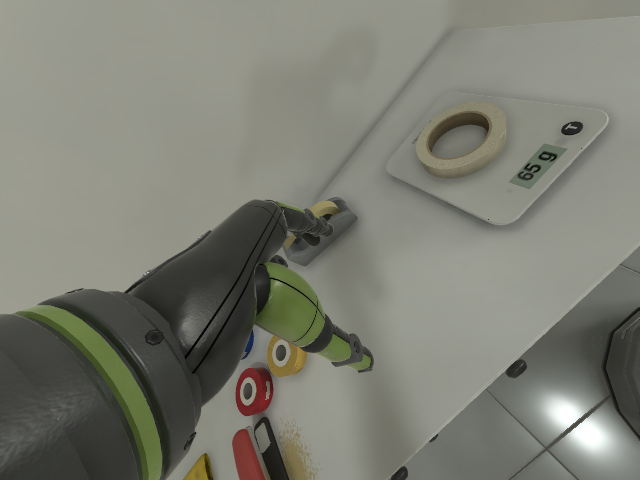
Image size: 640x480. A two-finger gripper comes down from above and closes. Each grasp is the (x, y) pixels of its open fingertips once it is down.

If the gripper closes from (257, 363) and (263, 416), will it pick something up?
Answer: Yes

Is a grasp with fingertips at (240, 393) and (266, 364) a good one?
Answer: Yes

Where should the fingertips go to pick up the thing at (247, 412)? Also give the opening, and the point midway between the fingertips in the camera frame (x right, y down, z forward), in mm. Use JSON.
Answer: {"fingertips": [[257, 362], [257, 419]], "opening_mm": 90, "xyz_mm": [-118, 281, 430]}

